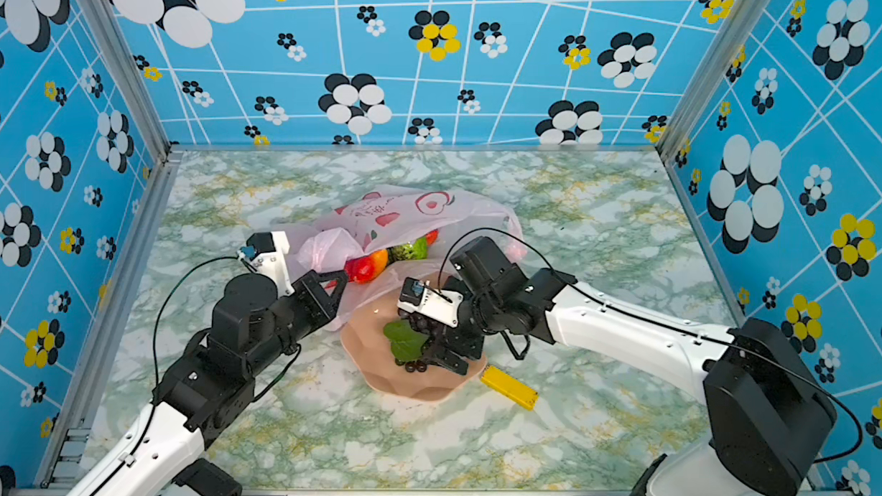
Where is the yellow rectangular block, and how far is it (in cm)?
(517, 391), 86.8 cm
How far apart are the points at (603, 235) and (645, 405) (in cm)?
33.9
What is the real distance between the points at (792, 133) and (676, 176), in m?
0.345
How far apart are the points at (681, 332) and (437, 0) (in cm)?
72.3
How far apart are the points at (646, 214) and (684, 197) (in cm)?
16.5
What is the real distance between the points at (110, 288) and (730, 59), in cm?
130.8
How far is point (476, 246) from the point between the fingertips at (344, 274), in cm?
19.5
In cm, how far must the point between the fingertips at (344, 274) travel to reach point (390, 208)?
20.9
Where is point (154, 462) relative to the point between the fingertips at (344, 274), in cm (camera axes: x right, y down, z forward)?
-15.7, 13.5, -26.4
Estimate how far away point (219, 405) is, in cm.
53.6
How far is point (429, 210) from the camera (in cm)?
90.6
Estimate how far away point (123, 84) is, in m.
1.091
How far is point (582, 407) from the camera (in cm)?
86.0
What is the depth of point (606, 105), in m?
1.172
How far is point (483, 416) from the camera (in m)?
0.853
